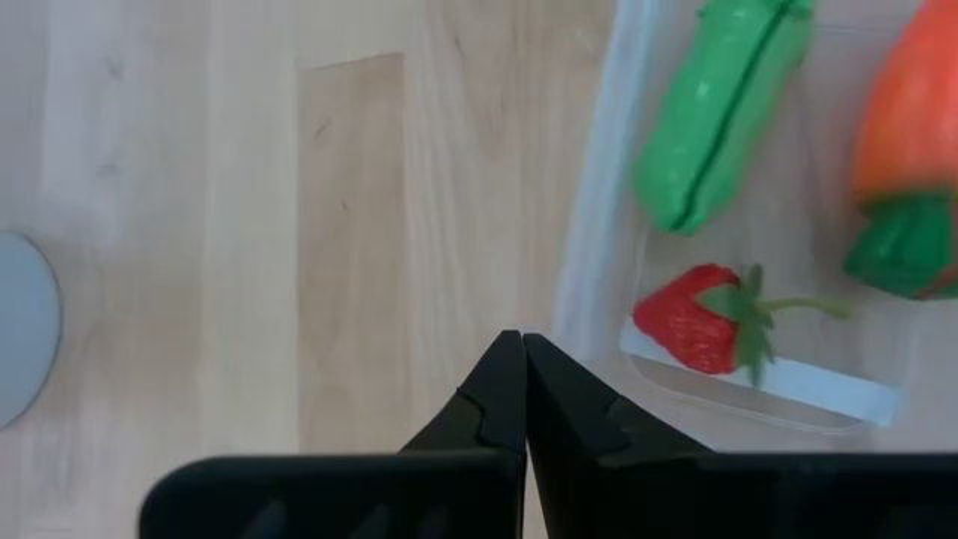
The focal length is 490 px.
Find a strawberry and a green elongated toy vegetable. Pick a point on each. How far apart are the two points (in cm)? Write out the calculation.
Strawberry: pixel (704, 316), depth ≈ 13.6 cm
Green elongated toy vegetable: pixel (753, 38), depth ≈ 13.6 cm
Offset in the image plane ≈ 8.0 cm
Depth offset = 13.6 − 13.6 = 0.0 cm
Total distance = √(offset in the image plane² + depth offset²) = √(8.0² + 0.0²) = 8.0 cm
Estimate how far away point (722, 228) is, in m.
0.160
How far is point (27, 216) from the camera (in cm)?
23.2
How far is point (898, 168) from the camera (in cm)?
12.7
